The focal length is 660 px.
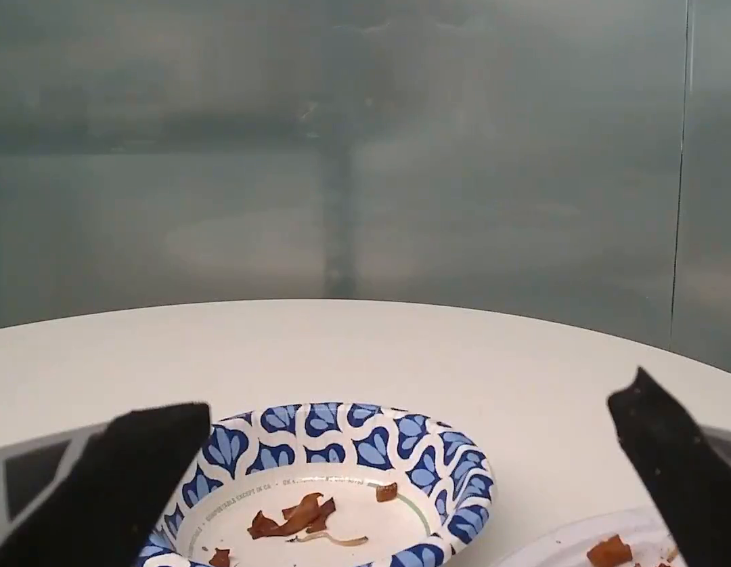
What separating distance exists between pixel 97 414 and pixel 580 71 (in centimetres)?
64.8

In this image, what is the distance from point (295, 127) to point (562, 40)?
13.98 inches

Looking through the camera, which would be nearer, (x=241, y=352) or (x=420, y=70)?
(x=241, y=352)

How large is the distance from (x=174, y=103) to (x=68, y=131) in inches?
6.47

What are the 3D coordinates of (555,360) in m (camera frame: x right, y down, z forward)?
(0.171, 0.071, 0.589)

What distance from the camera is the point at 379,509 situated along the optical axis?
0.369 m

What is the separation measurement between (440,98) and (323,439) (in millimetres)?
535

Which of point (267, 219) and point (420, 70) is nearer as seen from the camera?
point (420, 70)

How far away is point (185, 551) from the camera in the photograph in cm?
32.7

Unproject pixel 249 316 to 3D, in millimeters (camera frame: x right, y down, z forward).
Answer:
(-130, 37, 741)

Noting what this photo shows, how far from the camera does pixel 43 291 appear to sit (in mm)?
971

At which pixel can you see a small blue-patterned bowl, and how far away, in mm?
(322, 519), 362 mm

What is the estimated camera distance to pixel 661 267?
815mm

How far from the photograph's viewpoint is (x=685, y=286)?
0.816m

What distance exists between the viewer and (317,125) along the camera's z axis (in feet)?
2.770

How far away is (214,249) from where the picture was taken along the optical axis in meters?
0.910

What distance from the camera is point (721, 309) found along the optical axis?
816mm

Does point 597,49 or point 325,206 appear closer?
point 597,49
